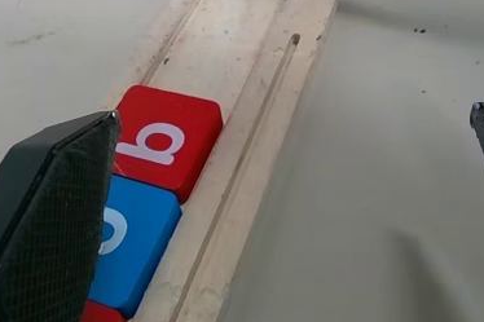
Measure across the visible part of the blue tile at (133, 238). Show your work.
Actual size ≈ 3.1 cm
Opposite edges: (114, 308), (149, 185)
Size in pixels = √((149 − 114)² + (308 − 185)²) = 128 px
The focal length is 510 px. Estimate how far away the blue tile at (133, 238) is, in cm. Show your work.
Depth = focal length × actual size / size in pixels = 510 × 3.1 / 128 = 12.4 cm
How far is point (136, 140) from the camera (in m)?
0.144
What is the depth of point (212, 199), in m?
0.137
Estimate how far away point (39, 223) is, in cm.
6.7
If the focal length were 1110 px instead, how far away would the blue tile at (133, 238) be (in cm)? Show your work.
Depth = focal length × actual size / size in pixels = 1110 × 3.1 / 128 = 26.9 cm
